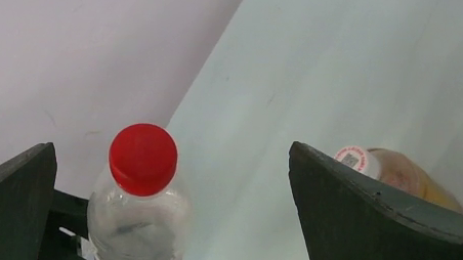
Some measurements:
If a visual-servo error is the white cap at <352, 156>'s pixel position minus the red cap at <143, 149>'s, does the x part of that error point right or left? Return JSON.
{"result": "right"}
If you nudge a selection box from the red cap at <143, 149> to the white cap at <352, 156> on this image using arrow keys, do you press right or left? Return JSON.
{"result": "right"}
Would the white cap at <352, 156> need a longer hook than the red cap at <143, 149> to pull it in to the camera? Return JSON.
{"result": "yes"}
